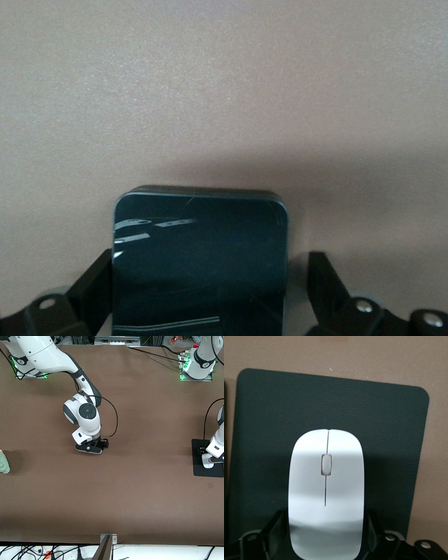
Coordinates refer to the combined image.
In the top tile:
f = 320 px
Prompt: The black phone at (201,267) sideways from the fingers: how far? Measure in centimetres.
Response: left: 0.5 cm

